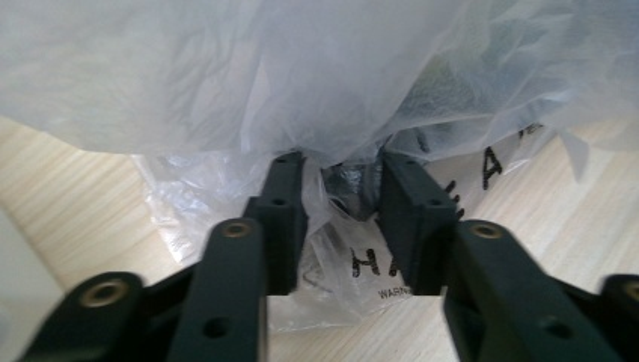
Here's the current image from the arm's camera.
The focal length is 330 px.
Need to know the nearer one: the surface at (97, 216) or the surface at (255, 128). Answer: the surface at (255, 128)
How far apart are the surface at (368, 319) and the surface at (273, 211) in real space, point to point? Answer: 91 mm
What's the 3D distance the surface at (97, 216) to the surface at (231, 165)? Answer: 82 mm
